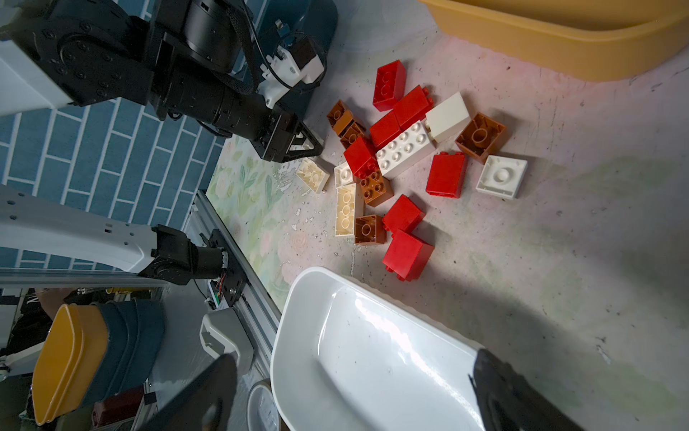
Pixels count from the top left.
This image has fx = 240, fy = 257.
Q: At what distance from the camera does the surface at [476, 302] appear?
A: 226 mm.
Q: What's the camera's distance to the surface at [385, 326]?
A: 274 mm.
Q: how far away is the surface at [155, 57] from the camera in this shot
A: 219 mm.
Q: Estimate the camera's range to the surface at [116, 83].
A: 217 mm.
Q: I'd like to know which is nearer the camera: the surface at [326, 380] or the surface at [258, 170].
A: The surface at [326, 380].
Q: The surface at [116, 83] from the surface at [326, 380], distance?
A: 366 mm.
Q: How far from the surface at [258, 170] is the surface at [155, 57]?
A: 304 mm.
